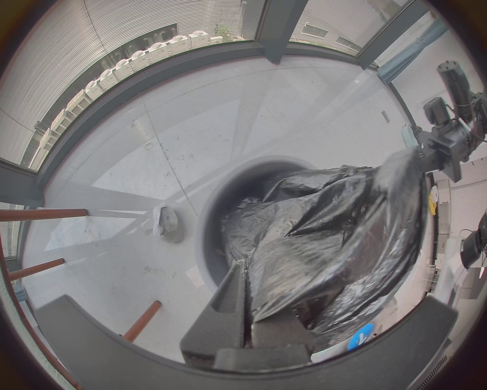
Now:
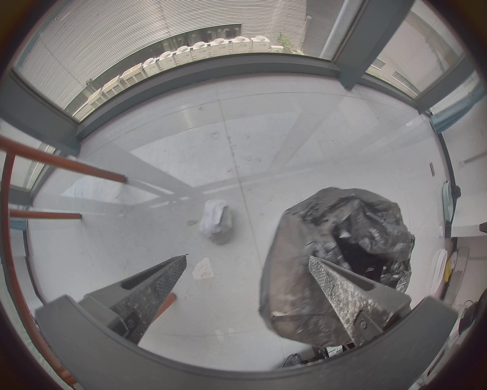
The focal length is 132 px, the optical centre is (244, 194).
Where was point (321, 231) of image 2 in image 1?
moved
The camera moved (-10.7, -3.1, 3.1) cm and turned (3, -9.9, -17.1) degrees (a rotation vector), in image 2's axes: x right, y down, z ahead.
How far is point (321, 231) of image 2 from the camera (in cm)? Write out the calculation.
In image 1: it moved, so can't triangulate
Depth by eye ≈ 12.3 cm
